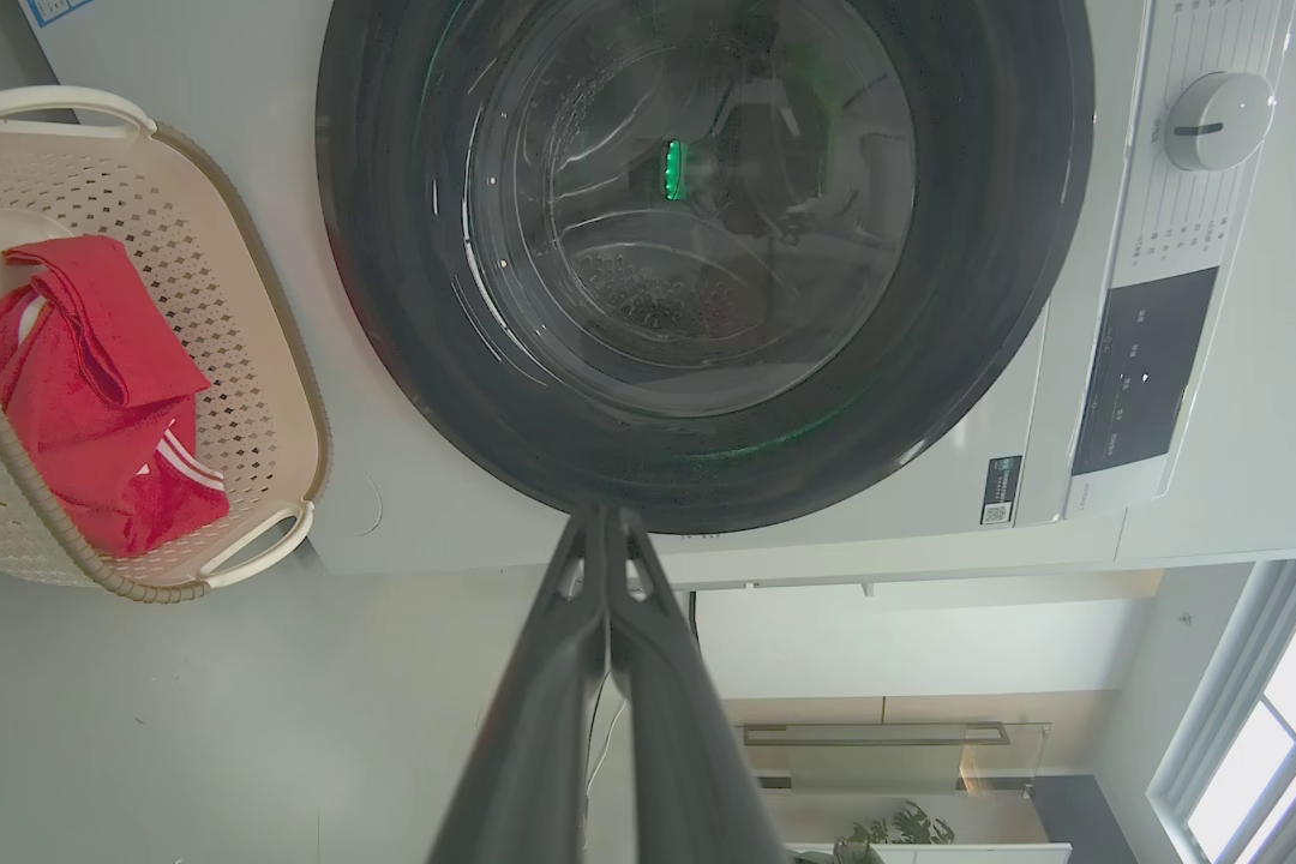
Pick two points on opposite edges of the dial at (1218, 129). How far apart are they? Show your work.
Physical size ≈ 5.7 cm
Edges: (1218, 72), (1218, 171)
Size in pixels = 171 - 72 = 99 px
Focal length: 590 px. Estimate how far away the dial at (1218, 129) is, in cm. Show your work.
Depth = focal length × physical size / size in pixels = 590 × 5.7 / 99 = 34.0 cm
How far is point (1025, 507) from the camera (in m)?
0.481
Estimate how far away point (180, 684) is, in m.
0.518
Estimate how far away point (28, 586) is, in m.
0.387
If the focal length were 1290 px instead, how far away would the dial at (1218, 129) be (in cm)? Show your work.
Depth = focal length × physical size / size in pixels = 1290 × 5.7 / 99 = 74.3 cm
